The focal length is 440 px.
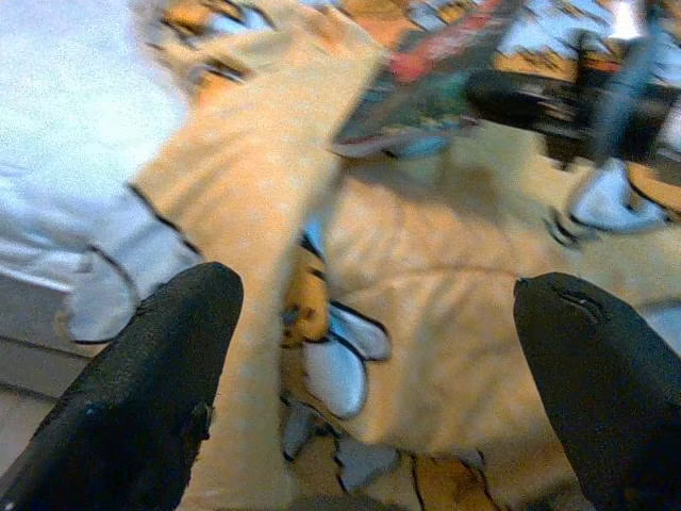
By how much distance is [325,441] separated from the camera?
561 mm

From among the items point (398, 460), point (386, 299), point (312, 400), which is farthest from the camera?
point (398, 460)

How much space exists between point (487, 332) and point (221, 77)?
14.35 inches

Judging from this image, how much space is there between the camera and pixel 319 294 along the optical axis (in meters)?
0.36

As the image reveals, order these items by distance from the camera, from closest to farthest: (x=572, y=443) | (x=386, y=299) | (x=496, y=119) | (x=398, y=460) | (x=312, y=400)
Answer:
(x=572, y=443) → (x=496, y=119) → (x=386, y=299) → (x=312, y=400) → (x=398, y=460)

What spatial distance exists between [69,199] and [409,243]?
0.34m

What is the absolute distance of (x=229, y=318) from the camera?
0.10 meters

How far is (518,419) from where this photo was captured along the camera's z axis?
1.258 ft

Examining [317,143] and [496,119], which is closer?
[496,119]

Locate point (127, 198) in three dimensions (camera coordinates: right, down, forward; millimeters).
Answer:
(-203, -54, 404)

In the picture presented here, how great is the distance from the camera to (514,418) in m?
0.39

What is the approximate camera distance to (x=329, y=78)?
437 mm

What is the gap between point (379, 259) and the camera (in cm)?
36.9

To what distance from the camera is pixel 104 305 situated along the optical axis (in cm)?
41.8

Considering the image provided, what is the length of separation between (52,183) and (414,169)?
36.3 centimetres

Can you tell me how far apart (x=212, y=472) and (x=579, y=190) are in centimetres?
41.0

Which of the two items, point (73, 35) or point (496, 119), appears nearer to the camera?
point (496, 119)

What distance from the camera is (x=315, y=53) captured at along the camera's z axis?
0.47 m

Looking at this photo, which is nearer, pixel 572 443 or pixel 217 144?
pixel 572 443

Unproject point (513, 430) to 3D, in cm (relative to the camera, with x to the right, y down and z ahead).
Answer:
(15.2, 15.7, 38.9)

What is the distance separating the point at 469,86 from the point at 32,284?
0.48m

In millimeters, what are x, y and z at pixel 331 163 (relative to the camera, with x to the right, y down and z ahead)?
(-11, -80, 379)

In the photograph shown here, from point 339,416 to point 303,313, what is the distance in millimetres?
106
